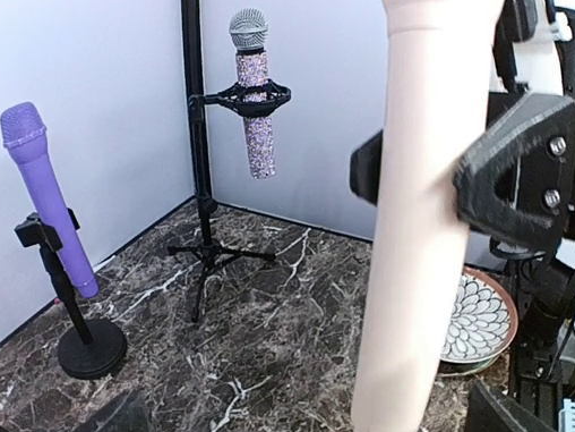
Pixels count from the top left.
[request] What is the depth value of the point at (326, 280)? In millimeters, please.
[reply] 647 millimeters.
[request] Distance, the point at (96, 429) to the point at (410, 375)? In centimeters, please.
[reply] 10.3 centimeters.
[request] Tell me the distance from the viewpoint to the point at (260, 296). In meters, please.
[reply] 0.615 meters.
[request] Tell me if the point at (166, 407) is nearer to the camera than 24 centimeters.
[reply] No.
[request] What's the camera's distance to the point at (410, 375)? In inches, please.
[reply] 5.0 inches.
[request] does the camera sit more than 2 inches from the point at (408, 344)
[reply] Yes.
